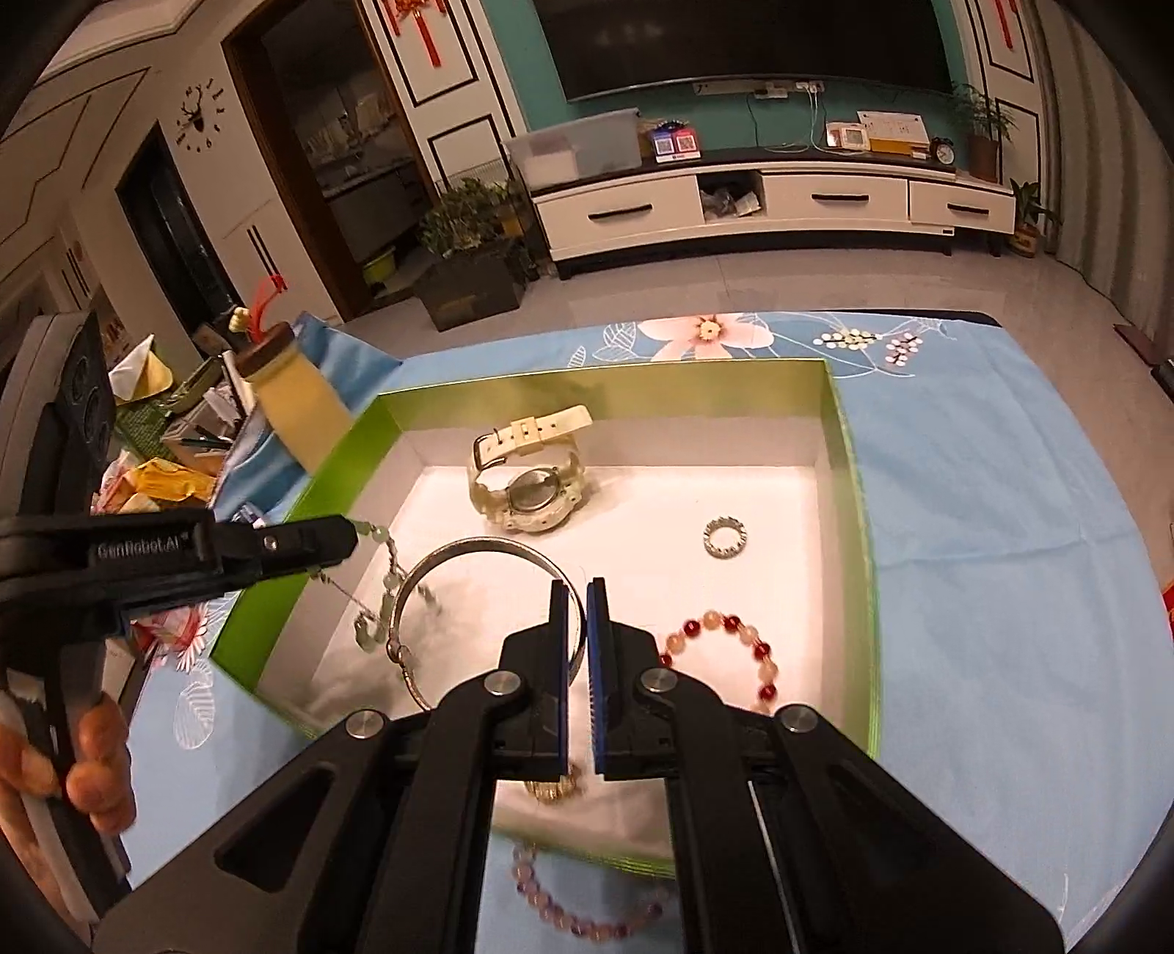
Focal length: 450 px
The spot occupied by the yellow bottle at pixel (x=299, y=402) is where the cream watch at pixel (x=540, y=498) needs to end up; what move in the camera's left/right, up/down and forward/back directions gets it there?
left 21.8 centimetres, up 7.6 centimetres, forward 7.9 centimetres
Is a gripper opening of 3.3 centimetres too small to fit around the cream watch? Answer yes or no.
yes
